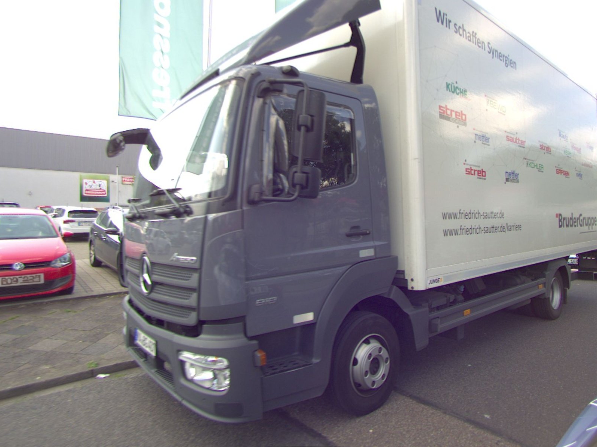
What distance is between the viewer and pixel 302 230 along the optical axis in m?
2.46

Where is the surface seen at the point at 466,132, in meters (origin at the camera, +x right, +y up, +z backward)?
(1.63, 0.85, -3.55)

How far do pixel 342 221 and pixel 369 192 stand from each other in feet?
1.26

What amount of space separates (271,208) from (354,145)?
3.25 ft

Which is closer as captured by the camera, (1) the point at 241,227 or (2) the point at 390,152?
(1) the point at 241,227

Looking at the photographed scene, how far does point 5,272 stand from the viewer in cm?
550

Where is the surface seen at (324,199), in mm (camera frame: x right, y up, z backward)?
(186, 163, -2609)

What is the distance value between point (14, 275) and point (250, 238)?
514 centimetres

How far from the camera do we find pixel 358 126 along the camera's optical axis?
2.86 meters

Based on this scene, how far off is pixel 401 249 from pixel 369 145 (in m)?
0.92

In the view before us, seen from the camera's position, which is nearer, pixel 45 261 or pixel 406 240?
pixel 406 240

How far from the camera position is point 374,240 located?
2.91m

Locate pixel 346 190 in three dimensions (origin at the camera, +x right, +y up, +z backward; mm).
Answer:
(353, 232, -2739)

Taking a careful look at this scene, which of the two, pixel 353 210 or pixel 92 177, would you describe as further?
pixel 92 177

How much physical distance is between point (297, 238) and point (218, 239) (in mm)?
540

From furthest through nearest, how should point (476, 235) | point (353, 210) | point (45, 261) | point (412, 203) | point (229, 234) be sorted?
point (45, 261)
point (476, 235)
point (412, 203)
point (353, 210)
point (229, 234)

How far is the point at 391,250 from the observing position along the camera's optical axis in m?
3.25

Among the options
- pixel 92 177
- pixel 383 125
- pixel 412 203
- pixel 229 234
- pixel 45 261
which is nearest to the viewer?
pixel 229 234

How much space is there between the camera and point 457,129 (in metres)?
3.44

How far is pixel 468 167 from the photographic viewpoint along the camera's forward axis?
140 inches

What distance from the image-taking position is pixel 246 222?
223cm

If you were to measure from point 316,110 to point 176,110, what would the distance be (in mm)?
1329

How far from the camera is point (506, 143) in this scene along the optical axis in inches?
162
